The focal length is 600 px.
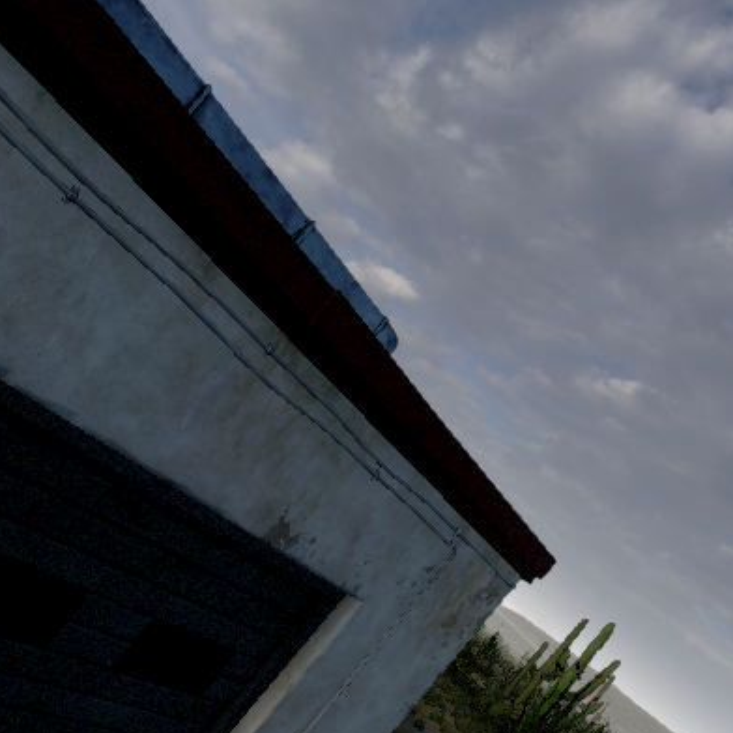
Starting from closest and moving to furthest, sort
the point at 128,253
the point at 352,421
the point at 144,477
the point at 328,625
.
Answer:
the point at 128,253, the point at 144,477, the point at 352,421, the point at 328,625

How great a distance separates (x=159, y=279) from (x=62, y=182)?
1.45 ft

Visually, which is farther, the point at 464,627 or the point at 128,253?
the point at 464,627

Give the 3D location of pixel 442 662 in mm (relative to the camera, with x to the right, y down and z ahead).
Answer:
(536, 2184, 4364)

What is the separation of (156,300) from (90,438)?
0.63 metres

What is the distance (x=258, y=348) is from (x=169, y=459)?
1.93 feet

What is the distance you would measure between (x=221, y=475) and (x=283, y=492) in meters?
0.37

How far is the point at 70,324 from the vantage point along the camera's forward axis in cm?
194

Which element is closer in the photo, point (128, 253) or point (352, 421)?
point (128, 253)

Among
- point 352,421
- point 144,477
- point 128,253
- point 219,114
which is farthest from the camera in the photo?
point 219,114

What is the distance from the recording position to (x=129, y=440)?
2.22m

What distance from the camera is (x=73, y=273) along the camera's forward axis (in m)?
1.90

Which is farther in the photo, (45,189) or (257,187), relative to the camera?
(257,187)

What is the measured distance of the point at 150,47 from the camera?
9.65 feet

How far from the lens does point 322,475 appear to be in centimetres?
294

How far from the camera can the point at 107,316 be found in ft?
6.60

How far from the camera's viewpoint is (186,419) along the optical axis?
92.4 inches

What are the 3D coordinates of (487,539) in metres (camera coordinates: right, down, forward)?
(0.76, 1.14, 3.98)

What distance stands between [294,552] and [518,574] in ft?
7.26

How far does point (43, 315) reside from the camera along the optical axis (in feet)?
6.16

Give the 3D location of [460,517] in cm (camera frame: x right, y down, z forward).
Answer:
(56, 95, 380)

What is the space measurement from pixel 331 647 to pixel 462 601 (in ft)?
3.68

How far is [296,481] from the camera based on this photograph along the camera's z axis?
2842 mm
